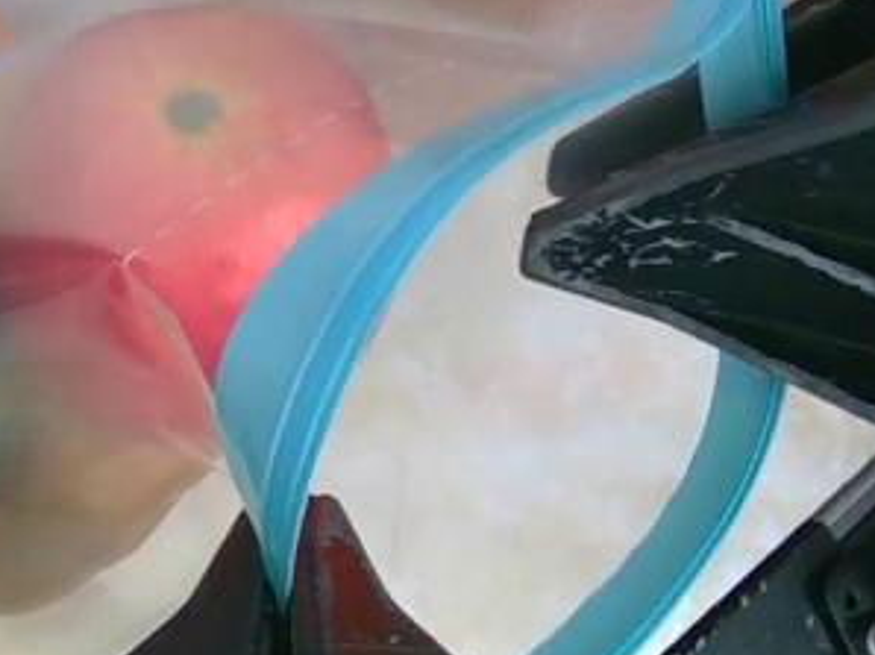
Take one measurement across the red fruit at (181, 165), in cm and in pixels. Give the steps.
True size ≈ 8.0 cm
Edge pixels: (47, 373), (279, 16)
Size in the image = sqrt((279 - 47)^2 + (373 - 16)^2) = 426 px
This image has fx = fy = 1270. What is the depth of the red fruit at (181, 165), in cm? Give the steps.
Depth = focal length * true size / size in the image = 1270 * 8.0 / 426 = 23.8 cm
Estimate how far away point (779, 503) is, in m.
0.469
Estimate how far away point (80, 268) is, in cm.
22.5
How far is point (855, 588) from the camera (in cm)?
47.1
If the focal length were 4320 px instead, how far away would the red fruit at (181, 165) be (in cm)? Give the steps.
Depth = focal length * true size / size in the image = 4320 * 8.0 / 426 = 81.1 cm
